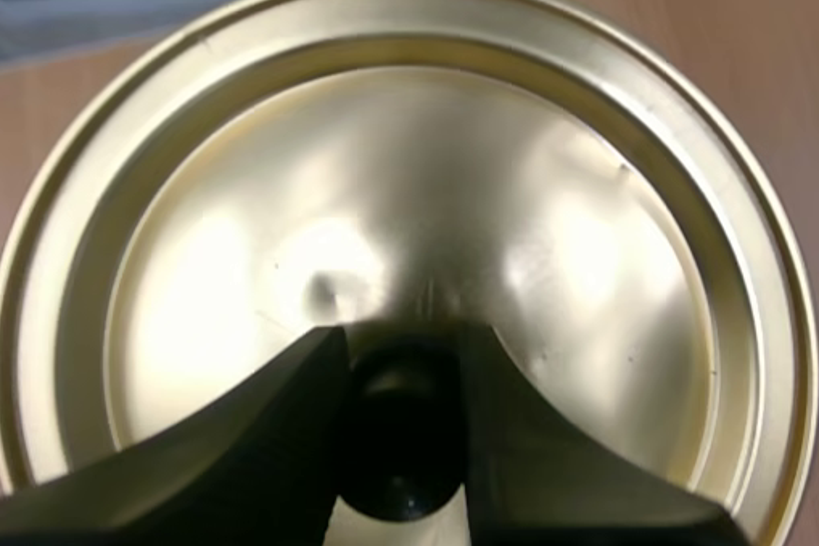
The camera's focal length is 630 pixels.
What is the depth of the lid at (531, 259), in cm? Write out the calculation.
Physical size ≈ 16.5 cm
Endpoints: (23, 208), (806, 288)
Size in the image = √((806 - 23)² + (288 - 208)²) = 787 px
Distance = focal length · physical size / size in the image = 630 · 16.5 / 787 = 13.2 cm
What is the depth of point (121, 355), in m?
0.142
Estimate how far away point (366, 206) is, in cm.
14.3
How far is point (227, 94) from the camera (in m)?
0.140
